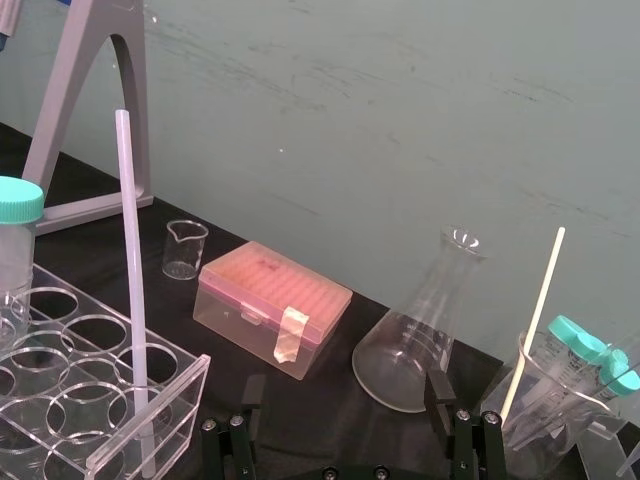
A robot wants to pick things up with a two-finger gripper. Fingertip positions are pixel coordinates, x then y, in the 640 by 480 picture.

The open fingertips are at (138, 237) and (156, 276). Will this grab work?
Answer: No

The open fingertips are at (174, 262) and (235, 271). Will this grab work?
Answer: No

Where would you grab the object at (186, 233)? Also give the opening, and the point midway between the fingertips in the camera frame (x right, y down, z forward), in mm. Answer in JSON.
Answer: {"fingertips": [[152, 249], [213, 259]], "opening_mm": 60, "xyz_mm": [-142, 8, 399]}

